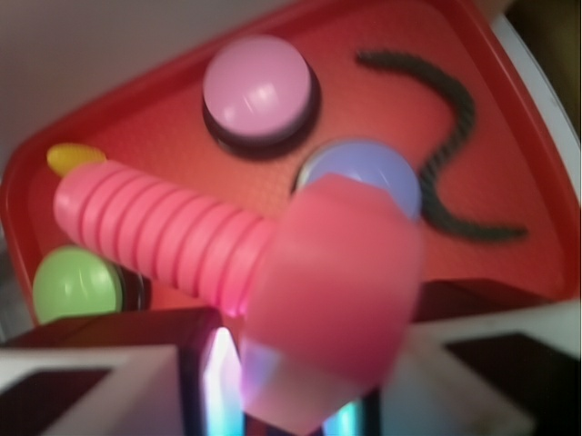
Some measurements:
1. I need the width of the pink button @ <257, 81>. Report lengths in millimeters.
About 71 mm.
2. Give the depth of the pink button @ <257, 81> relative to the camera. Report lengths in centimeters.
About 19.0 cm.
